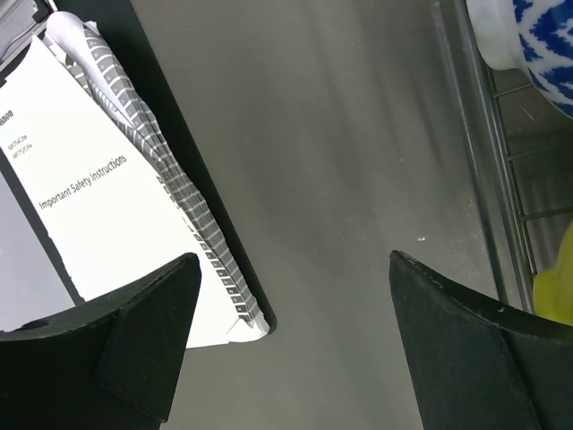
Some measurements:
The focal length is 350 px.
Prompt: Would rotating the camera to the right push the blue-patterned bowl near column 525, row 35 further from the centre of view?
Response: no

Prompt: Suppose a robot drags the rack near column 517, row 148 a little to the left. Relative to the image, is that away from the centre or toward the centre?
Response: toward the centre

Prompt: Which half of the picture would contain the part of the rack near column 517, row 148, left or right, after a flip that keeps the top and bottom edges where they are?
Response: left

